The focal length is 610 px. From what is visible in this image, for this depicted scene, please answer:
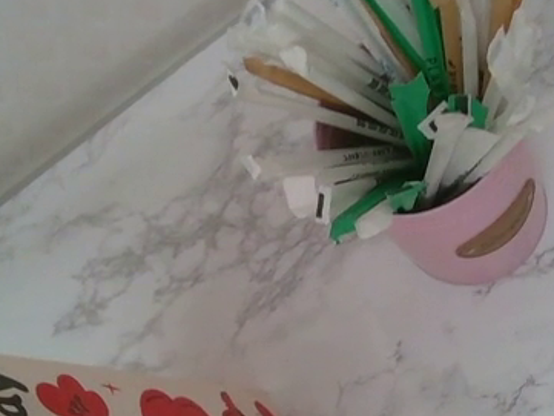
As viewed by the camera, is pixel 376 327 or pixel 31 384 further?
pixel 376 327

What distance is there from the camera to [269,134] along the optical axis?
0.531 meters

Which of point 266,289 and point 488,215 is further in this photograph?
point 266,289

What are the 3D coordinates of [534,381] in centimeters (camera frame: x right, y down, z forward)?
(16.5, 11.1, 36.4)

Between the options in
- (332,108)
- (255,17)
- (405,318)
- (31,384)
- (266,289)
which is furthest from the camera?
(266,289)

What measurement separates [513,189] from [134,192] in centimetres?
38.4

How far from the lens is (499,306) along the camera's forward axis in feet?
1.281

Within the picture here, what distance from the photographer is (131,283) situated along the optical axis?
55.4 centimetres

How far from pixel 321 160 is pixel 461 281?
0.157 metres

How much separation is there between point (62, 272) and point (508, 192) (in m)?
0.448

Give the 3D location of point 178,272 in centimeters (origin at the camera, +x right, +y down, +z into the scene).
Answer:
(-8.3, 5.6, 53.1)

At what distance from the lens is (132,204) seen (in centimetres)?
58.2

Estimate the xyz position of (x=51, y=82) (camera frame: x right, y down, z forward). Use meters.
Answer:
(-0.209, -0.117, 0.604)

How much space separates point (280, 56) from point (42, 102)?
0.401 meters

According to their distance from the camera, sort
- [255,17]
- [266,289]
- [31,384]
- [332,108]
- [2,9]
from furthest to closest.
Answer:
1. [2,9]
2. [266,289]
3. [332,108]
4. [255,17]
5. [31,384]

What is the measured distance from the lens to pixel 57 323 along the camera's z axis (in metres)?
0.581

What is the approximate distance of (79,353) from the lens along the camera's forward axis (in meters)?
0.557

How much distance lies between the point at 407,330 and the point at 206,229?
0.202 m

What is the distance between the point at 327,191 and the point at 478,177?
0.251 feet

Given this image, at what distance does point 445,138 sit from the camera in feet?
0.744

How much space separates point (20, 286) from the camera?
620 mm

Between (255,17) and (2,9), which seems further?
(2,9)

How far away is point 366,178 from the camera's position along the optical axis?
0.281 m
